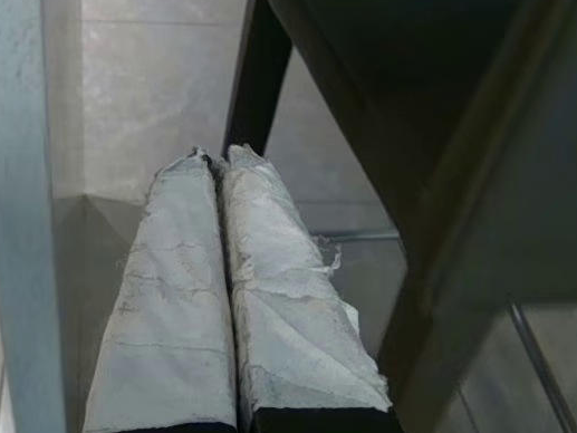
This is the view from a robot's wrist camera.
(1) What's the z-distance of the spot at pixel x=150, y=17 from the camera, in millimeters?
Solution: About 1636 mm from the camera.
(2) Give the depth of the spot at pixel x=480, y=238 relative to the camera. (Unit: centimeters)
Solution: It's 35.5 cm away.
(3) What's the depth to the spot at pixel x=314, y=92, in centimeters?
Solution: Close to 152.5 cm.
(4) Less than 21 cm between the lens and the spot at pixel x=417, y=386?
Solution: No
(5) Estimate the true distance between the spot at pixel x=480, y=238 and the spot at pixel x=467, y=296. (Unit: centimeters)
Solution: roughly 3.8 cm
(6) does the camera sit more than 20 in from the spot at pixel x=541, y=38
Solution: No
